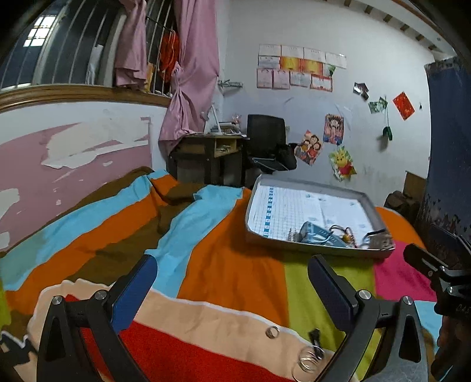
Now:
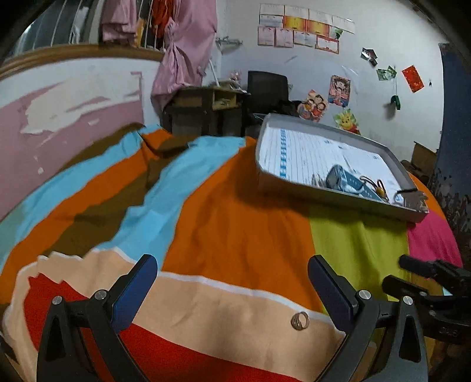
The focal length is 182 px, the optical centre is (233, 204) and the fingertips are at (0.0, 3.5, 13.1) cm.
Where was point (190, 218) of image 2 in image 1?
[197, 261]
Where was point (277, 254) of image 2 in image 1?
[258, 288]
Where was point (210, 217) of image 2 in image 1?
[211, 261]
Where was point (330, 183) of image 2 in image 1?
[302, 236]
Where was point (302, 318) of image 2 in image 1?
[274, 330]
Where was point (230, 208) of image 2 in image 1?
[225, 255]
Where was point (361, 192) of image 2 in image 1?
[327, 241]
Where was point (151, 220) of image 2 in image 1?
[167, 261]
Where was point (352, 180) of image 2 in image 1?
[321, 231]
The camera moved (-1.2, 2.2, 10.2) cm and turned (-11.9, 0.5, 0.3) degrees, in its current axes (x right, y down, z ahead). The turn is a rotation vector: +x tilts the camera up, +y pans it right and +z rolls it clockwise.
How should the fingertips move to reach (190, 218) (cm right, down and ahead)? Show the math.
Match in image 1: (197, 261)
Lens distortion: small
With the camera's turn undone = (197, 261) rotated by (11.9, -0.5, -0.3) degrees = (197, 222)
Shift in x = 197 - 190 = 7 px, too small to triangulate
Depth ~ 25.7 cm
Right of the camera ~ -6.2 cm
Down from the camera ~ 2.1 cm
From the fingertips = (right, down, depth) - fingertips = (-6.2, 2.1, 25.7) - (0.0, 3.5, 13.1) = (-6.2, -1.4, 12.6) cm
Is that point where the fingertips would close? no
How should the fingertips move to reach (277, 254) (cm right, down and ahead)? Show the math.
Match in image 1: (258, 288)
Lens distortion: small
With the camera's turn undone = (258, 288) rotated by (11.9, -0.5, -0.3) degrees = (255, 245)
Shift in x = 255 - 277 = -22 px
Pixels from centre = 255 - 233 = 22 px
Depth = (focal length * move right - pixels from centre * move ahead) / shift = (182 * (-1.2) - 22 * 10.2) / (-22) = (-218.4 - 224.4) / (-22) = -442.8 / (-22) = 20.1 cm
Right of the camera ~ 5.1 cm
Down from the camera ~ 5.8 cm
From the fingertips = (right, down, depth) - fingertips = (5.1, 5.8, 20.1) - (0.0, 3.5, 13.1) = (5.1, 2.3, 7.0) cm
Is that point where the fingertips would close? no
